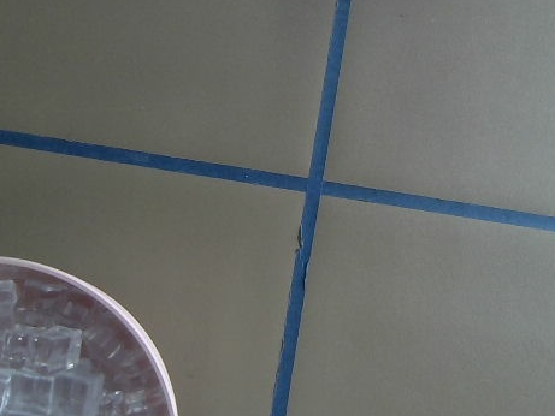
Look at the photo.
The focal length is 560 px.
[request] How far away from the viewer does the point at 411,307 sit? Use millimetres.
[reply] Around 385 mm.
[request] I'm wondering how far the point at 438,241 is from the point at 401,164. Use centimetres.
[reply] Around 6.0 cm.
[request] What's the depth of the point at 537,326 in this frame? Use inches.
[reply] Around 15.1 in.
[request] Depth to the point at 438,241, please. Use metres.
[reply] Around 0.387 m.
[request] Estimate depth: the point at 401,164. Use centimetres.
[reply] Around 38.9 cm.
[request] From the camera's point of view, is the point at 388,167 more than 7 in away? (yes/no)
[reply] Yes.
